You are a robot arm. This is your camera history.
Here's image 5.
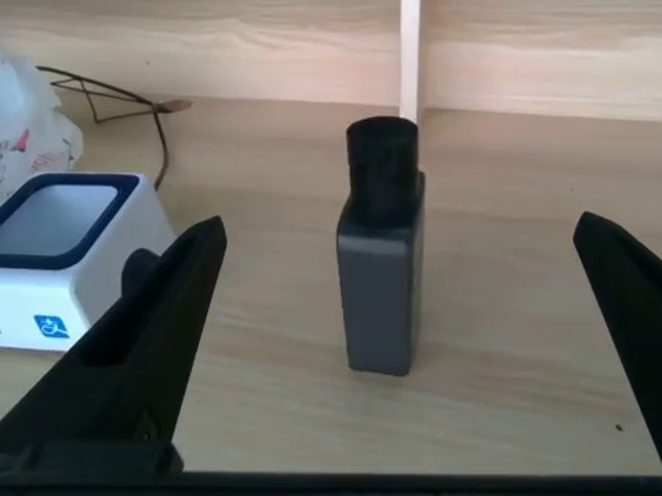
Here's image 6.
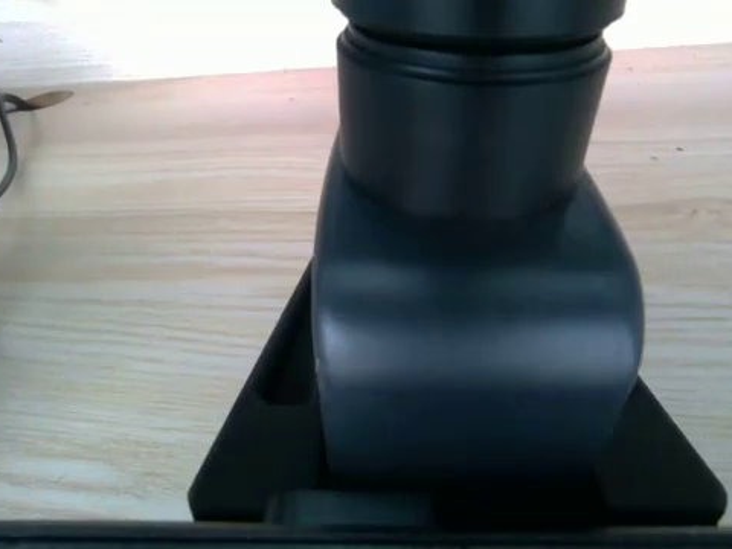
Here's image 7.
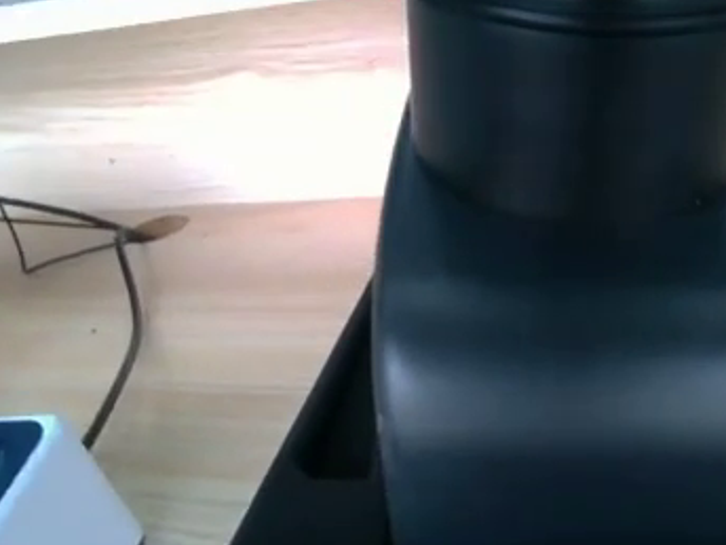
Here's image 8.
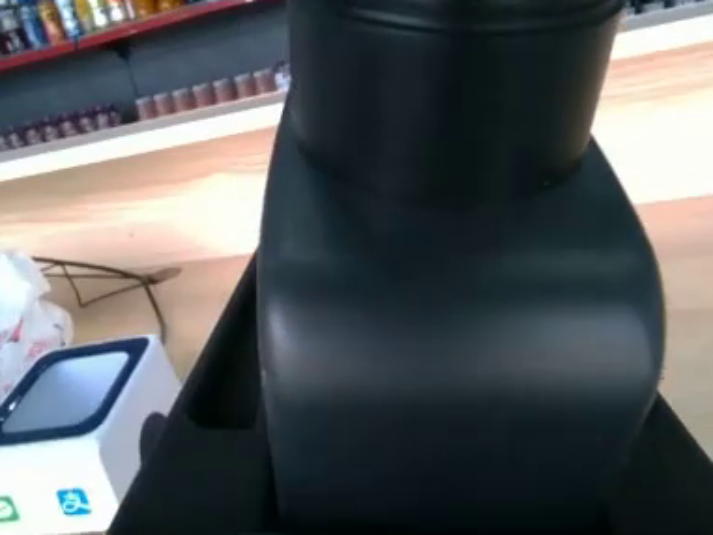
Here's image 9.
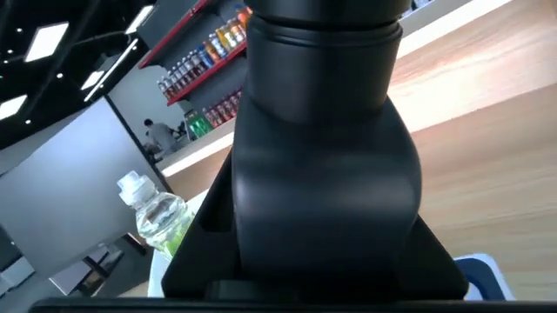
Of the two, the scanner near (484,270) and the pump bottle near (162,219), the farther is the pump bottle.
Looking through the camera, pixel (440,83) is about 16.6 inches away.
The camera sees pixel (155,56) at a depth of 97.7 inches.
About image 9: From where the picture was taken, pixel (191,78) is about 96.7 inches away.
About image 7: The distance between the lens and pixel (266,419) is 13.4 inches.
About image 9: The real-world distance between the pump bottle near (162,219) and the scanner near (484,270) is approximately 13.0 inches.
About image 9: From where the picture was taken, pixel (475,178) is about 13.7 inches away.
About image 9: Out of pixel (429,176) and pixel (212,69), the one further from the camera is pixel (212,69).
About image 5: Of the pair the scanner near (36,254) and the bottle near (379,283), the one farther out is the scanner.
